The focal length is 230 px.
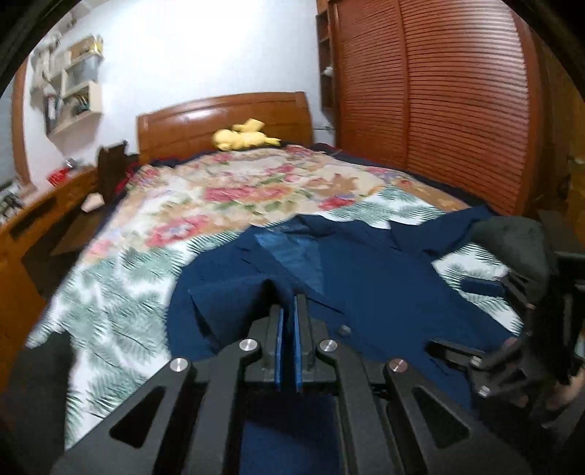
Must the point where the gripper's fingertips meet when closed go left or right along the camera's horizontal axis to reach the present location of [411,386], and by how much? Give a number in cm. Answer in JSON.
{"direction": "right", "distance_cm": 3.9}

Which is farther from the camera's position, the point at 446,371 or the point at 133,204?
the point at 133,204

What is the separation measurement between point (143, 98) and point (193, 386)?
207.6 cm

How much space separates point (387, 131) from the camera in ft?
3.597

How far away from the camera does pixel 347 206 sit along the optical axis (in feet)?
2.313

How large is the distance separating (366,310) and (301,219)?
0.307 m

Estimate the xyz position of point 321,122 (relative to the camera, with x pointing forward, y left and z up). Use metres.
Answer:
(1.901, -0.297, 1.154)

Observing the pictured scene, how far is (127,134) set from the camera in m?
1.339

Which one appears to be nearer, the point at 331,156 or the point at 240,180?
the point at 240,180

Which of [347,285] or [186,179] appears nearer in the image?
[347,285]

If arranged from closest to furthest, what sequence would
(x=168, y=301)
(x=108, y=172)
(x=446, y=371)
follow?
1. (x=446, y=371)
2. (x=168, y=301)
3. (x=108, y=172)

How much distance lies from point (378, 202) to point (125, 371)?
78.5 centimetres

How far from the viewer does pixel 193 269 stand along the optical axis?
1.398 ft

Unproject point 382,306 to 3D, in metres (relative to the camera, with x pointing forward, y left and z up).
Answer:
(0.337, -0.150, -0.102)

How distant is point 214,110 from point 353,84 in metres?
1.071

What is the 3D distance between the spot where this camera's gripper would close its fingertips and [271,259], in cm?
35.1

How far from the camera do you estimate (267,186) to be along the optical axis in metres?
0.967

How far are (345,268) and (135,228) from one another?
2.389 ft

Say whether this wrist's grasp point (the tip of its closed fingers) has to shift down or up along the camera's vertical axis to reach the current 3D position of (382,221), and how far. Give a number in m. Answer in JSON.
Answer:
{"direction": "up", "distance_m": 0.097}

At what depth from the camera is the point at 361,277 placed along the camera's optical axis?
408 millimetres

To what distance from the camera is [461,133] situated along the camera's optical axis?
0.657 m

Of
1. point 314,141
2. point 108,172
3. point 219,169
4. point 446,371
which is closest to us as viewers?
point 446,371

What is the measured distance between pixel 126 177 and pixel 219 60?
1.204 meters

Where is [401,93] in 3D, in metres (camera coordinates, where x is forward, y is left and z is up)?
(0.881, -0.586, 0.796)

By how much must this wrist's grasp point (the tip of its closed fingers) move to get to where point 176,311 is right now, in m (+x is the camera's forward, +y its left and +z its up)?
(0.190, 0.186, -0.076)

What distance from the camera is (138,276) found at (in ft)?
1.419

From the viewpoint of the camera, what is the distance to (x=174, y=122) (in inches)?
55.39
